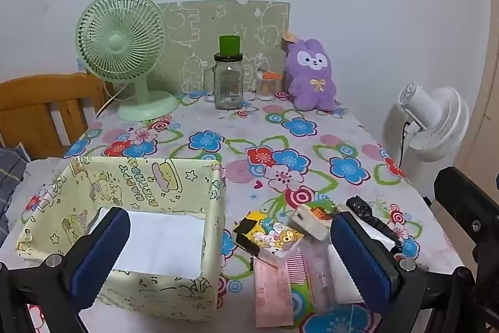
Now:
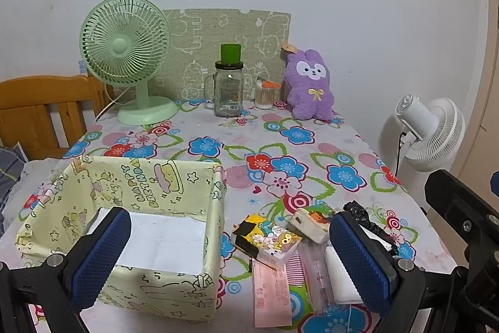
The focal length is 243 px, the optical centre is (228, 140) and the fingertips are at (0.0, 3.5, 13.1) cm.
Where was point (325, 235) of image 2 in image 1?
[327, 233]
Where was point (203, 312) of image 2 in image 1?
[203, 313]
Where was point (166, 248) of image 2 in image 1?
[165, 248]
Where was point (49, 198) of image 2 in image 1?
[48, 202]
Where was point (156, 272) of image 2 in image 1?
[153, 277]
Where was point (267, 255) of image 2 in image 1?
[268, 254]
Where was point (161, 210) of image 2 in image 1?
[161, 208]
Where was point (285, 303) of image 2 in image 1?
[286, 302]
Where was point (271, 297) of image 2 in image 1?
[272, 296]
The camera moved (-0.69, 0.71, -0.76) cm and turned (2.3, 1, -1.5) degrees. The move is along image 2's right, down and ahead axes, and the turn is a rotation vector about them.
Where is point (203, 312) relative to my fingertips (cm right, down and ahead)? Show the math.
In image 1: (203, 313)
Lens distortion: too large to triangulate
Depth by eye ~ 17.9 cm
Right of the camera ~ -2.3 cm
Down from the camera ~ 15.6 cm
Offset = (right, down, depth) - fingertips = (-2.3, 15.6, 17.9) - (0.0, 3.5, 13.1) = (-2.3, 12.1, 4.8) cm
Would the fingertips close on that exact spot? no
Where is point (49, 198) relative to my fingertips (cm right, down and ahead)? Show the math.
In image 1: (48, 202)
Lens distortion: too large to triangulate
Depth by eye ~ 21.2 cm
Right of the camera ~ -20.2 cm
Down from the camera ~ 6.5 cm
Offset = (right, down, depth) - fingertips = (-20.2, 6.5, 21.2) - (0.0, 3.5, 13.1) = (-20.2, 3.0, 8.1) cm
Would the fingertips close on that exact spot? no
